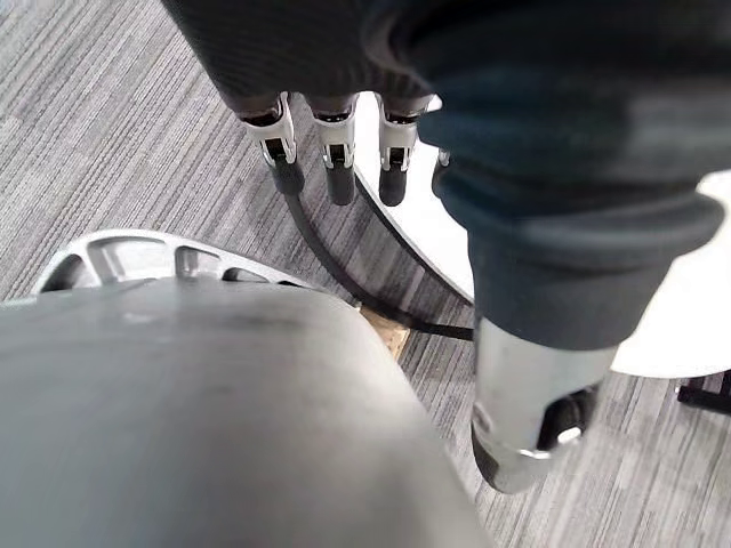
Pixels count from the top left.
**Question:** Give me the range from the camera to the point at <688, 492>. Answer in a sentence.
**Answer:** The point at <688, 492> sits about 88.5 cm away.

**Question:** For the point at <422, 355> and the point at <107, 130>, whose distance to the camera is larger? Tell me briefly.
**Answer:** Looks like the point at <422, 355>.

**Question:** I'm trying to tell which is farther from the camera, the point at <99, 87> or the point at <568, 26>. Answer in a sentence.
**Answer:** The point at <99, 87> is further away.

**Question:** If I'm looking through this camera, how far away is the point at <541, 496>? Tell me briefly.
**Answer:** Around 72.5 cm.

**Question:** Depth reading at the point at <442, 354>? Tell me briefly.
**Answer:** 65.3 cm, roughly.

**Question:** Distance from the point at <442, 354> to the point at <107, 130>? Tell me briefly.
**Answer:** ~63.3 cm

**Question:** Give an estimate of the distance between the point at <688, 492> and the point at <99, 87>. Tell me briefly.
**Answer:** Just about 150.1 cm.

